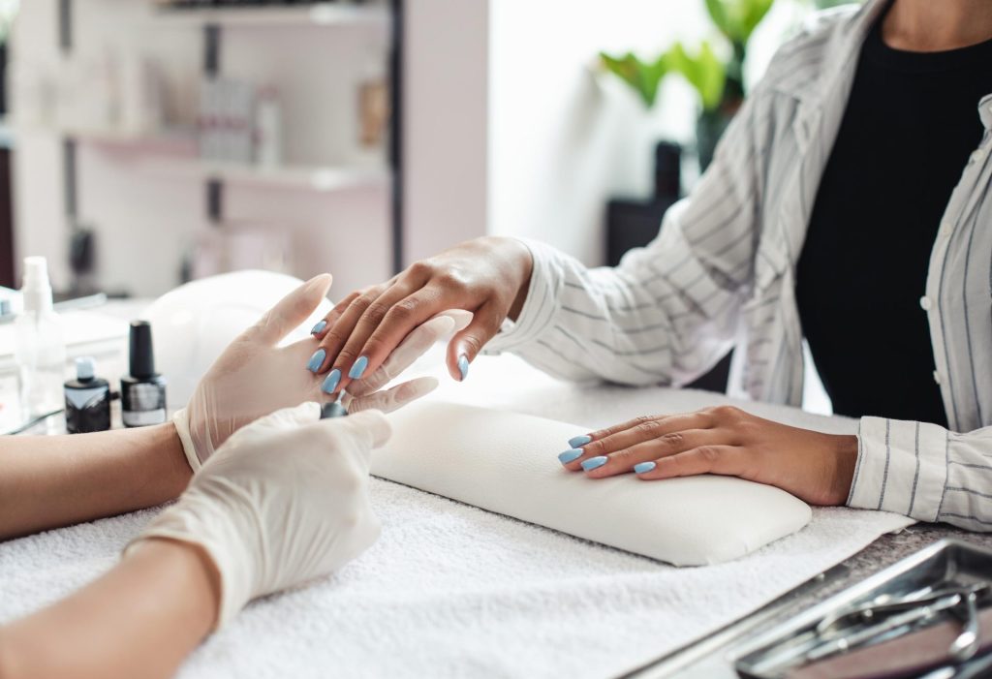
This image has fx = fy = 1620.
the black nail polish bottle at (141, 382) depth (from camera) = 1.23 meters
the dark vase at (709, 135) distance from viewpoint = 2.41 meters
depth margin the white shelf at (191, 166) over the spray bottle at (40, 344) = 1.56 meters
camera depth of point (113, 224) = 3.24 meters
